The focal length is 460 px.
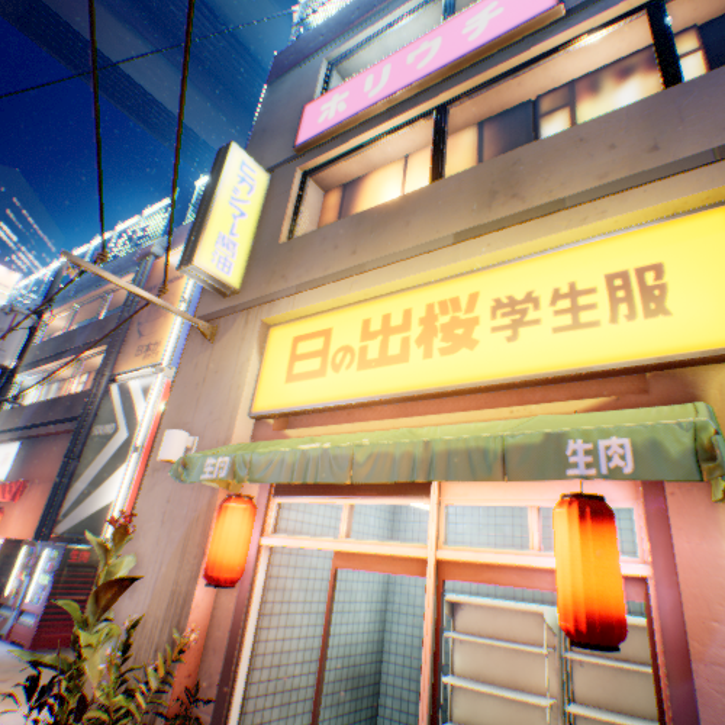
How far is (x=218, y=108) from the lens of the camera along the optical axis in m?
25.9

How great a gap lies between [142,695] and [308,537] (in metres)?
2.22

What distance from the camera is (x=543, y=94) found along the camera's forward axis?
240 inches

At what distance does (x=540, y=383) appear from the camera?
419cm

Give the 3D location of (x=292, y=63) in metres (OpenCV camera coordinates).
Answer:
(-1.51, -6.55, 10.05)

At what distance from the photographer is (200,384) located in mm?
7210

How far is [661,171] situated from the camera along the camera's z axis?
3.98 meters

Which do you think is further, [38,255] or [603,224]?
[38,255]

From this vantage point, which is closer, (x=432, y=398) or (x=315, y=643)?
(x=432, y=398)

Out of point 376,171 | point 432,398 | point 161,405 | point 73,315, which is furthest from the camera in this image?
point 73,315

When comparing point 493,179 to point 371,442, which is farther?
point 493,179

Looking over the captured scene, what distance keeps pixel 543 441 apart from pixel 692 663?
1.70 metres

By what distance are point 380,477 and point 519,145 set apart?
16.0 ft

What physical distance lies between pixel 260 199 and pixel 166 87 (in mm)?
22373

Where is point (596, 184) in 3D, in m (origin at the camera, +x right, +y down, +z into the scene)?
(2.30, -1.75, 4.34)

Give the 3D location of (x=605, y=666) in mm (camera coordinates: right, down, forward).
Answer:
(2924, 3633, 5483)

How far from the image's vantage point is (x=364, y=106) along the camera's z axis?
7.26 m

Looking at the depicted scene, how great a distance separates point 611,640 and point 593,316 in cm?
248

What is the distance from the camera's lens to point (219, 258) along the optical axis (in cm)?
737

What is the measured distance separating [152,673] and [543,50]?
27.9ft

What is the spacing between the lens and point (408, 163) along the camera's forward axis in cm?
730

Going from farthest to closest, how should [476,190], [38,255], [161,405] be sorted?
1. [38,255]
2. [161,405]
3. [476,190]

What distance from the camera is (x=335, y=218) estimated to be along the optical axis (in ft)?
26.0
